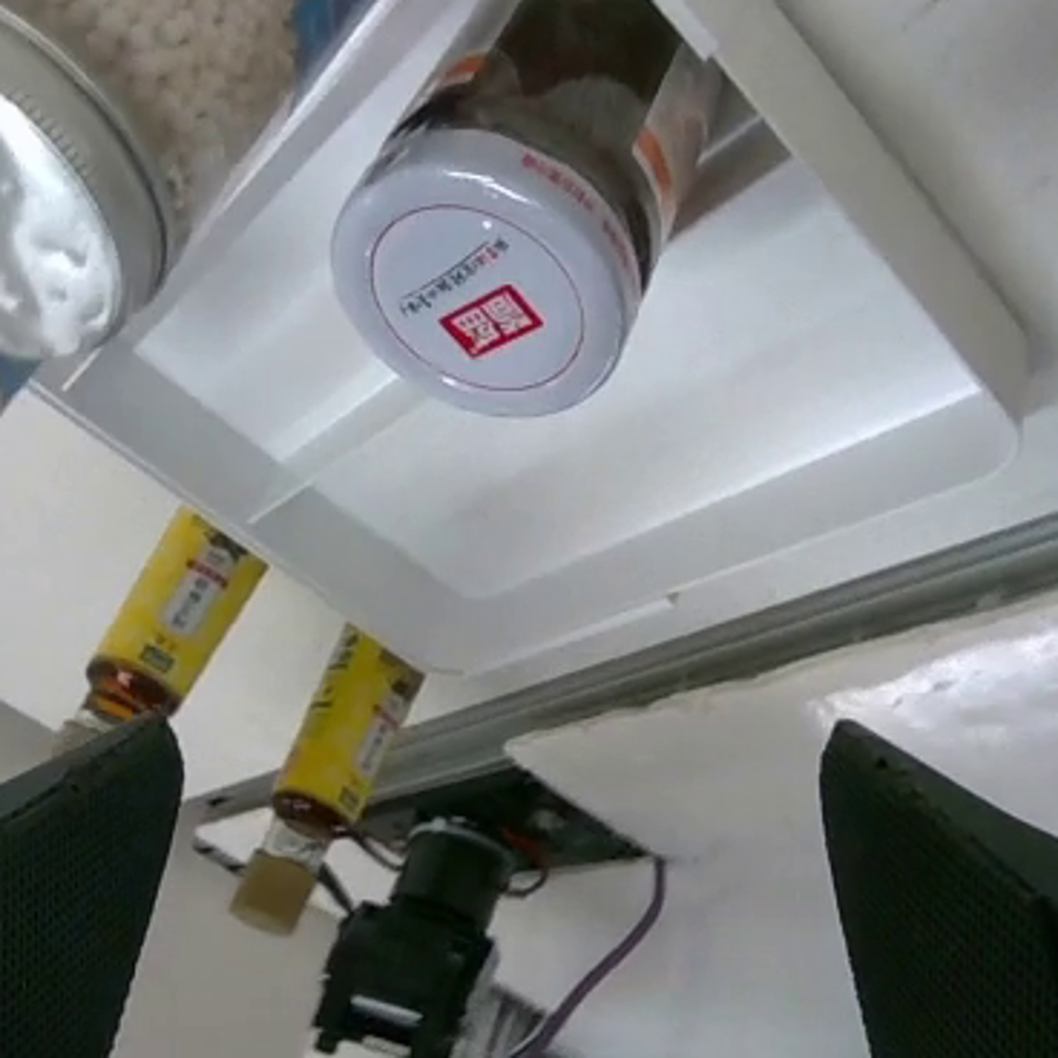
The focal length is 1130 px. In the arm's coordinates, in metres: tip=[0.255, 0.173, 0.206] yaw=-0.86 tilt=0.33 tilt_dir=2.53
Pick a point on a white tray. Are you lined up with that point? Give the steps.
White tray: pixel (823, 369)
Going straight down, the gripper lands at: (769, 93)
Error right in the picture ≈ 0.026 m
Error up in the picture ≈ -0.099 m
Picture right, in the arm's axes = (cos(yaw), sin(yaw)) = (cos(-0.86), sin(-0.86)) = (0.652, -0.758)
Picture up, in the arm's axes = (-sin(yaw), cos(yaw)) = (0.758, 0.652)
Move = error right × picture right + error up × picture up = 0.026 × (0.652, -0.758) + (-0.099) × (0.758, 0.652) = (-0.058, -0.084) m
Goal = tip + move = (0.255, 0.173) + (-0.058, -0.084) = (0.197, 0.089) m
Distance to move = √((-0.058)² + (-0.084)²) = 0.102 m
Lined up (within 0.02 m)? 0.102 ≥ 0.02, so no
